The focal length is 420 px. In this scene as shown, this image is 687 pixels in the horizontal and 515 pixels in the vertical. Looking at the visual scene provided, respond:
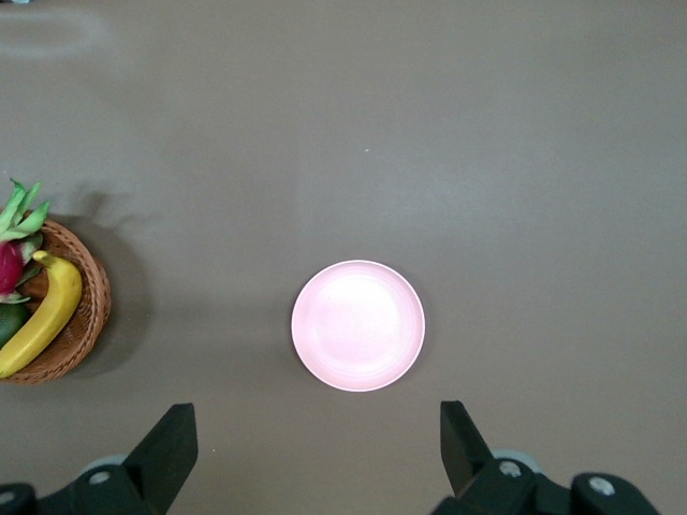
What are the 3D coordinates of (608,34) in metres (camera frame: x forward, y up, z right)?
(0.611, 0.334, 0.389)

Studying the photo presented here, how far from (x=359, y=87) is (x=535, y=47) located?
0.883ft

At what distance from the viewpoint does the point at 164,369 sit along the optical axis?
0.65 metres

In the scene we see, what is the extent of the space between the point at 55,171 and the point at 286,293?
0.41m

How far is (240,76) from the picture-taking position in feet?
2.06

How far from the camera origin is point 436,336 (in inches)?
25.04

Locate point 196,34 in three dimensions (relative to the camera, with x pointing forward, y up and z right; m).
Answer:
(0.628, 0.343, -0.228)

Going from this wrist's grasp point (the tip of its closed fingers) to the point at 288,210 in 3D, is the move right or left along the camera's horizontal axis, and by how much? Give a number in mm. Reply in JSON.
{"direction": "left", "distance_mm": 78}

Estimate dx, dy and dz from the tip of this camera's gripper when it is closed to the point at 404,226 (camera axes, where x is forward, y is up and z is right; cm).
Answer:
(46.7, 10.9, 9.9)

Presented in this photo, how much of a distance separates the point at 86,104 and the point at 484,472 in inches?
29.51

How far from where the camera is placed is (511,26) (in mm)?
615

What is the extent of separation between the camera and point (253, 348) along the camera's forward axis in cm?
64.5

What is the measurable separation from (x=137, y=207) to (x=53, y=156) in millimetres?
156

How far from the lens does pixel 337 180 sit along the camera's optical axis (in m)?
0.63

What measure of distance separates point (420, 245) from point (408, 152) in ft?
0.46

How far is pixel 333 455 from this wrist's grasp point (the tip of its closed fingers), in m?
0.54

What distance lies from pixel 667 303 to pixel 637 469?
10.28 inches

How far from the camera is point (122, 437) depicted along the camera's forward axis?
0.66m

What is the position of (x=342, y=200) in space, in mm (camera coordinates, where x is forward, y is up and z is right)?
(632, 90, -5)

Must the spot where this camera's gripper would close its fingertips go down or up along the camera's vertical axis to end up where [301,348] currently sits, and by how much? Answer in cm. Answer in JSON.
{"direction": "down", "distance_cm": 7.4}

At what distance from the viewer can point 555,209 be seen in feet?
2.04

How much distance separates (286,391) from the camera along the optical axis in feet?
2.12
